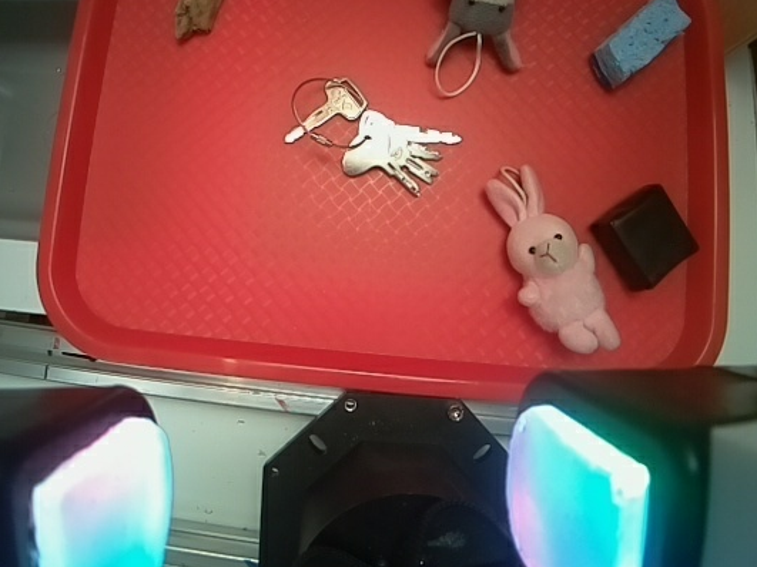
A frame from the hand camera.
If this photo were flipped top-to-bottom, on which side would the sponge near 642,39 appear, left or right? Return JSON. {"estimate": "right"}
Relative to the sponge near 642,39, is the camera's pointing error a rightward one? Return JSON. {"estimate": "no"}
